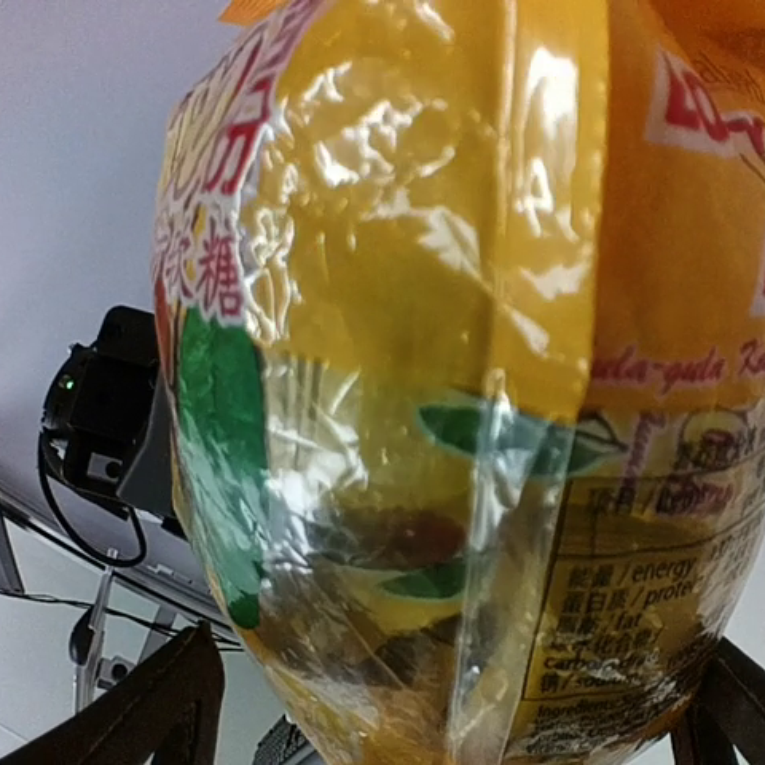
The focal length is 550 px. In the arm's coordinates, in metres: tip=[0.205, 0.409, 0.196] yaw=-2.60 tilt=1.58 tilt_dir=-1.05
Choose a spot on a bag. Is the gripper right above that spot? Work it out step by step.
Bag: pixel (486, 367)
Going straight down, the gripper lands at: (439, 662)
Error right in the picture ≈ 0.059 m
Error up in the picture ≈ -0.013 m (measured parallel to the ground, though from here the point appears above the landing spot)
Picture right, in the arm's axes = (cos(yaw), sin(yaw)) = (cos(-2.60), sin(-2.60)) = (-0.857, -0.516)
Picture up, in the arm's axes = (-sin(yaw), cos(yaw)) = (0.516, -0.857)
Move = error right · picture right + error up · picture up = 0.059 · (-0.857, -0.516) + (-0.013) · (0.516, -0.857) = (-0.057, -0.019) m
Goal = tip + move = (0.205, 0.409) + (-0.057, -0.019) = (0.148, 0.390) m
Distance to move = √((-0.057)² + (-0.019)²) = 0.060 m
Lined up (within 0.02 m)? 0.060 ≥ 0.02, so no
